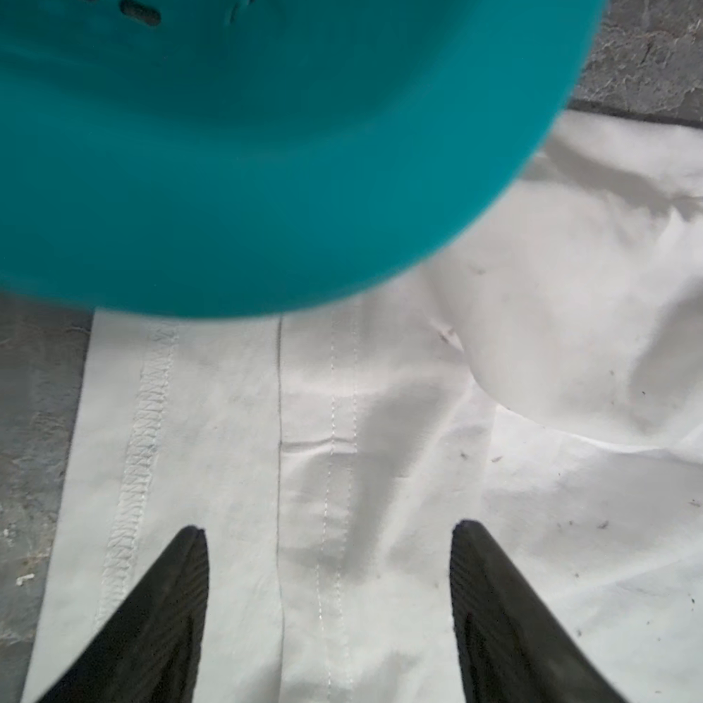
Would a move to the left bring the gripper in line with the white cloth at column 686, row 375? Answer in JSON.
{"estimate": false}
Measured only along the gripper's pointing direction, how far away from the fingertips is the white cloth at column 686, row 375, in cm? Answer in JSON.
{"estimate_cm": 9.7}
